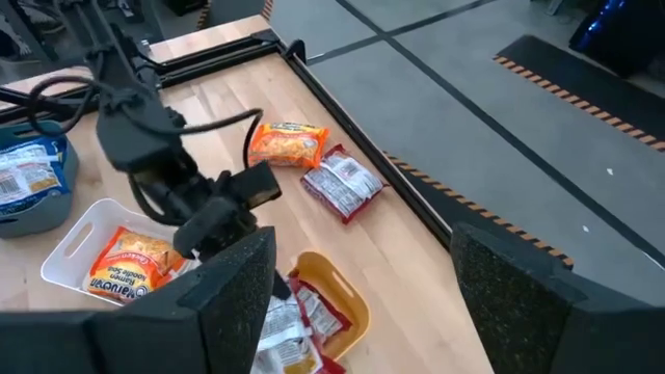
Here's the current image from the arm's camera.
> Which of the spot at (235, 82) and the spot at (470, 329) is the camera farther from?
the spot at (235, 82)
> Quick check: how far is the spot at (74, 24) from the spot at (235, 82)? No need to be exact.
473 mm
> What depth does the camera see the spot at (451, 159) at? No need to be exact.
1809 mm
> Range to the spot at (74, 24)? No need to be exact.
363 mm
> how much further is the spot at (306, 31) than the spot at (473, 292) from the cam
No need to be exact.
2406 mm
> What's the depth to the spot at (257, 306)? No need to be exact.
88 mm
